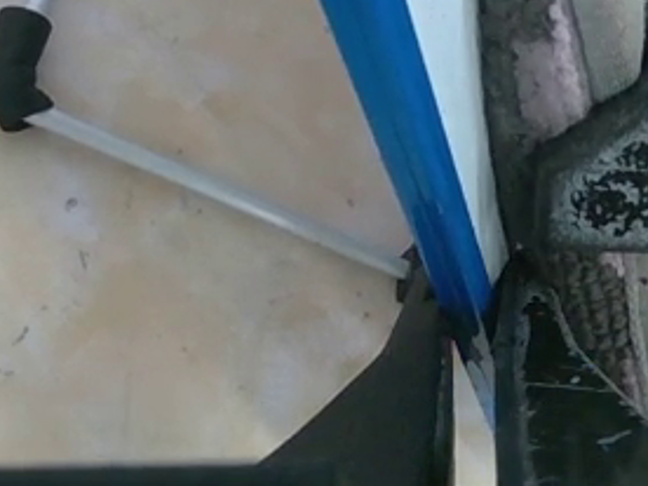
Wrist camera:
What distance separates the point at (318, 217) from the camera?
Roughly 9.7 in.
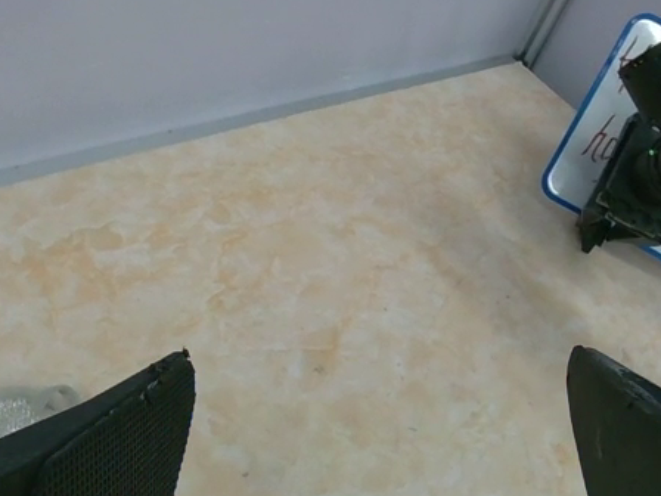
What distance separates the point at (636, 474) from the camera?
Roughly 4.0 in.
